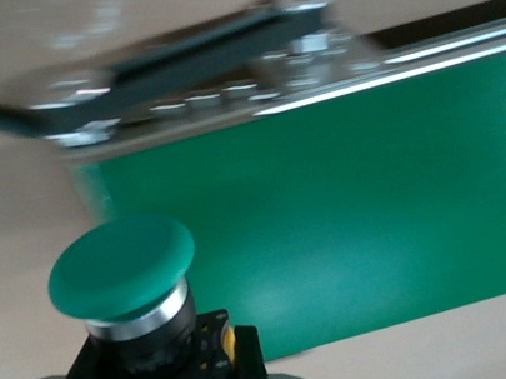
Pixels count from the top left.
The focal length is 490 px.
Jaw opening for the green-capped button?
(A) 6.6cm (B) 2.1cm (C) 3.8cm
(C) 3.8cm
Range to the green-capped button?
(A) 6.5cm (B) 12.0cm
(B) 12.0cm
